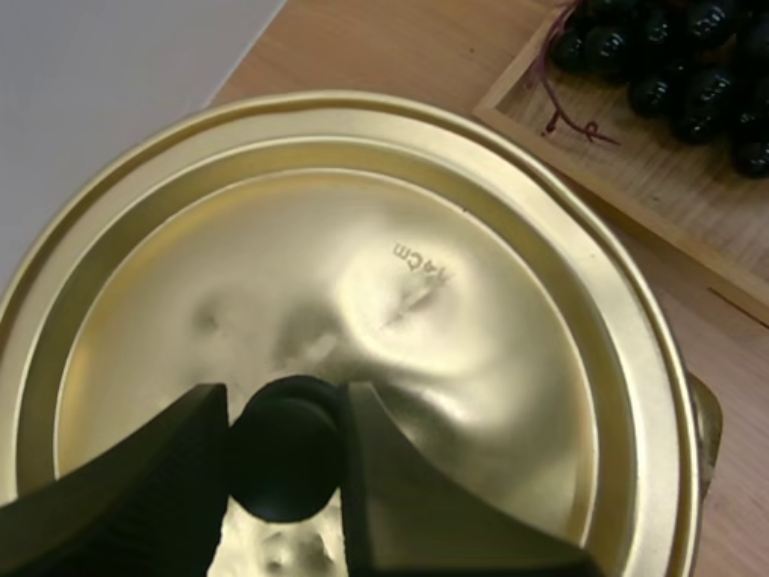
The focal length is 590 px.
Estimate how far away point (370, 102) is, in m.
0.139
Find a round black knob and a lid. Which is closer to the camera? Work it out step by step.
Round black knob: pixel (286, 467), depth ≈ 11.7 cm
Lid: pixel (338, 237), depth ≈ 14.4 cm
Compare the depths: 11.7 < 14.4
Closer: round black knob
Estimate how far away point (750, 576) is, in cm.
23.6
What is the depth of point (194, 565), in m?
0.102
